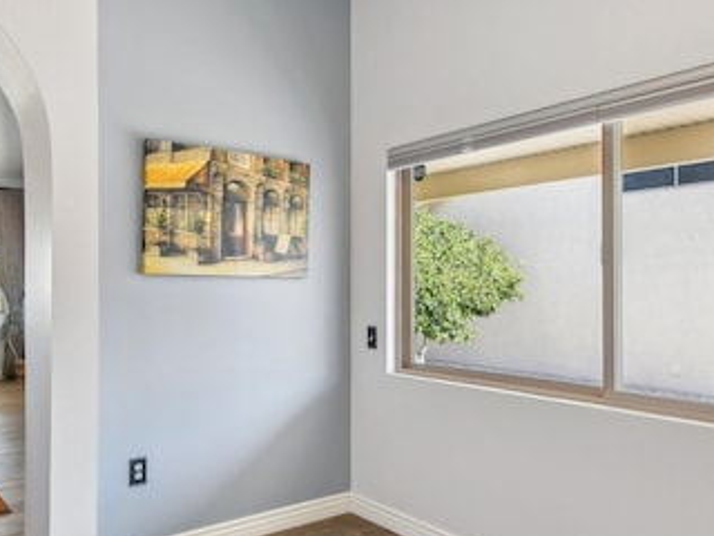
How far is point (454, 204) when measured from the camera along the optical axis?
3194mm

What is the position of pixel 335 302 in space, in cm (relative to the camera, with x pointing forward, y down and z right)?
(344, 19, -12)

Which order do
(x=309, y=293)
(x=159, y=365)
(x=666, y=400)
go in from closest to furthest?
(x=666, y=400)
(x=159, y=365)
(x=309, y=293)

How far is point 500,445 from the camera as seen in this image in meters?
2.74

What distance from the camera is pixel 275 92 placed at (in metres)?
3.20

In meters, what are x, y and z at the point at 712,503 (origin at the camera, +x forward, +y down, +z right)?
(2.08, 0.79, 1.18)

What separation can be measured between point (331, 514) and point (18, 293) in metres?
6.59

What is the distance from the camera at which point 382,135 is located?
334cm

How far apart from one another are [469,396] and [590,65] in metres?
1.50

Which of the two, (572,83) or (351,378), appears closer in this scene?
(572,83)

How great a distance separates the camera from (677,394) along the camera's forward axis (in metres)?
2.33

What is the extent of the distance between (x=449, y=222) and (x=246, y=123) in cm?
115

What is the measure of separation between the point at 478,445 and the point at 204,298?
146cm

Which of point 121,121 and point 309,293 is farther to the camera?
point 309,293

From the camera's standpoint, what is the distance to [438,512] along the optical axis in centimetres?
299

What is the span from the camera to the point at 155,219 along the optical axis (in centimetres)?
276

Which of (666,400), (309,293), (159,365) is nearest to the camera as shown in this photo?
(666,400)

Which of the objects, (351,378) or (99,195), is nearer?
(99,195)

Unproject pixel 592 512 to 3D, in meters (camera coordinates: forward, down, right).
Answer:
(2.40, 0.95, 0.91)

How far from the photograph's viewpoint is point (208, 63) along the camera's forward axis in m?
2.96

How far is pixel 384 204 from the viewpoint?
3.33 m

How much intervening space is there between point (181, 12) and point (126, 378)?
5.58 ft

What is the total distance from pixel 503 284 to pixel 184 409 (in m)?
1.62
